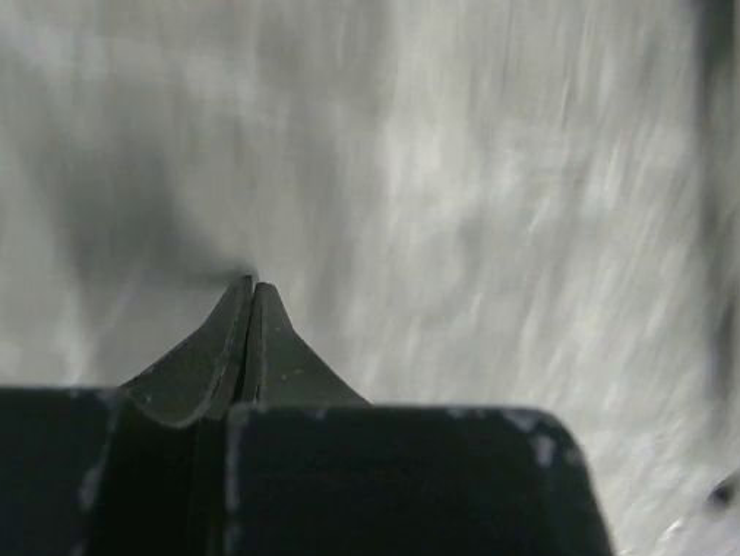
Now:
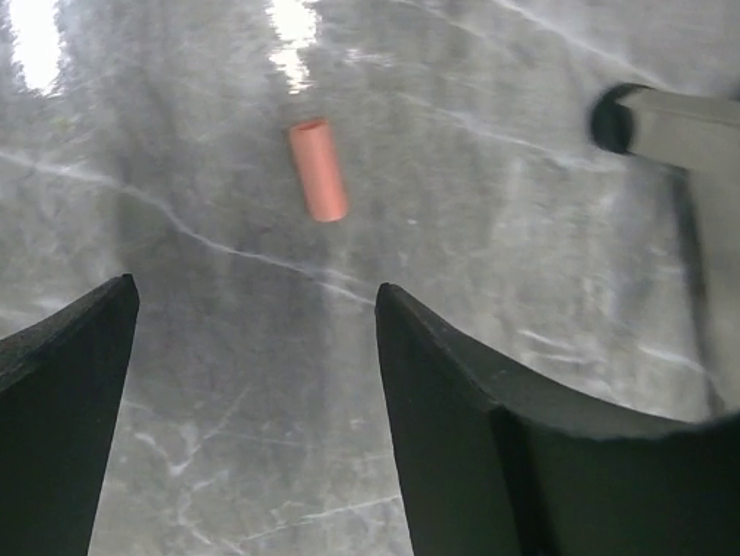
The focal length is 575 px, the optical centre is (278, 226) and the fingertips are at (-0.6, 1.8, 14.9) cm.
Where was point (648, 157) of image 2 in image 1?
out of view
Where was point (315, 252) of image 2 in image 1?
[200, 33]
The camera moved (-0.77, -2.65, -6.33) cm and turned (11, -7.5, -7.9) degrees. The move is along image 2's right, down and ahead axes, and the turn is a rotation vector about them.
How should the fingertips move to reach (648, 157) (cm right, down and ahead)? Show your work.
Match in image 1: out of view, so can't triangulate
Depth ≈ 18.3 cm
Right of the camera = (x − centre x) × depth ÷ focal length = (648 − 278) × 18.3 ÷ 575 = 11.8 cm
Down from the camera = (y − centre y) × depth ÷ focal length = (157 − 226) × 18.3 ÷ 575 = -2.2 cm
From the fingertips = (right, down, depth) − fingertips = (11.8, -2.2, 18.3) − (-0.6, 1.8, 14.9) = (12.4, -4.0, 3.4) cm
Would closing now pinch that exact spot? no
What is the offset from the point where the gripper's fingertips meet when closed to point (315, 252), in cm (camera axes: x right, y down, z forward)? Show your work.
Match in image 1: (200, 33)
Lens distortion: small
With the camera's turn undone = (200, 33) rotated by (-11, 7.5, 7.9) degrees = (296, 147)
Disparity in y = 147 − 252 = -105 px
Pixels from centre = 147 − 226 = -79 px
Depth = (focal length × move down − pixels from centre × move ahead) ÷ disparity = (575 × (-2.65) − (-79) × (-6.33)) ÷ (-105) = (-1523.75 − 500.07) ÷ (-105) = -2023.82 ÷ (-105) = 19.3 cm
Right of the camera = (x − centre x) × depth ÷ focal length = (315 − 278) × 19.3 ÷ 575 = 1.2 cm
Down from the camera = (y − centre y) × depth ÷ focal length = (252 − 226) × 19.3 ÷ 575 = 0.9 cm
From the fingertips = (right, down, depth) − fingertips = (1.2, 0.9, 19.3) − (-0.6, 1.8, 14.9) = (1.8, -0.9, 4.4) cm
Would closing now pinch that exact spot? no
